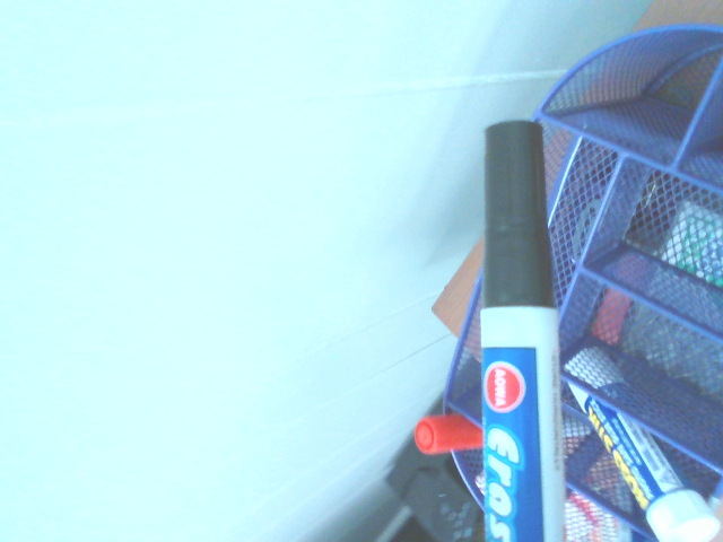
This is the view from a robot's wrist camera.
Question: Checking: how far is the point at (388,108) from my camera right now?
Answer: 0.315 meters

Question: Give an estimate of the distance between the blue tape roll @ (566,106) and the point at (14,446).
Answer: I don't see any blue tape roll in this image.

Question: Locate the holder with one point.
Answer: (616,102)

